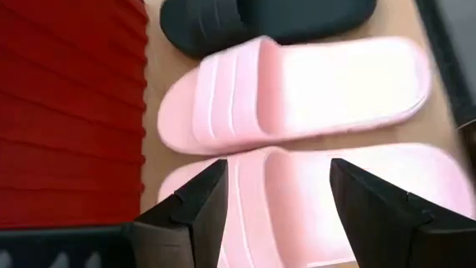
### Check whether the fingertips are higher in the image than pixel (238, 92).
Nope.

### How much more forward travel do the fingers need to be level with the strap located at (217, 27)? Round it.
Roughly 20 centimeters ahead of the tips.

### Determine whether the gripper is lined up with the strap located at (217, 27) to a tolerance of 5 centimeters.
nope

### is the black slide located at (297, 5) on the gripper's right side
yep

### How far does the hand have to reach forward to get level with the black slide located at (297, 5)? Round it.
Roughly 20 centimeters.

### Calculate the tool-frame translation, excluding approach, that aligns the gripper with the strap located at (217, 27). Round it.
It's 5 centimeters to the left and 5 centimeters up in the gripper's frame.

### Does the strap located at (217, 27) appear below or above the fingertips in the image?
The strap located at (217, 27) appears above the fingertips in the image.

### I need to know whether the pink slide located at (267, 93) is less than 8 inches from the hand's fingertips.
yep

